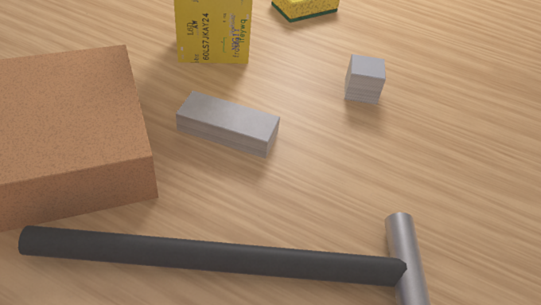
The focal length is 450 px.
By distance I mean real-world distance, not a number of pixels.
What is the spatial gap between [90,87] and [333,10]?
1.343 feet

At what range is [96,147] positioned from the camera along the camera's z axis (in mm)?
395

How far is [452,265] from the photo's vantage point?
42.0cm

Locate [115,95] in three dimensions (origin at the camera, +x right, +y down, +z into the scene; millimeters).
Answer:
(-152, -56, 442)

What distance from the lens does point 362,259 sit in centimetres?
38.7

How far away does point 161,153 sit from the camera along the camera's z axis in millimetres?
479

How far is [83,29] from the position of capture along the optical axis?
0.615 m

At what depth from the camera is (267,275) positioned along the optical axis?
1.268 ft

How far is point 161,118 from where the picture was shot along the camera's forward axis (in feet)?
1.688

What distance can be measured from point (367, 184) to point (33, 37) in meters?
0.470

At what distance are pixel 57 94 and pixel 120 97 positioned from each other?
0.196 feet

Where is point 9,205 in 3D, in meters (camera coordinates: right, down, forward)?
(-0.219, 0.044, 0.379)

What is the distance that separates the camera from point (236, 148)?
0.491 m

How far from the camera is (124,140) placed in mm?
403

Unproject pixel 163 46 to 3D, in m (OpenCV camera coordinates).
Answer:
(-0.145, -0.143, 0.607)
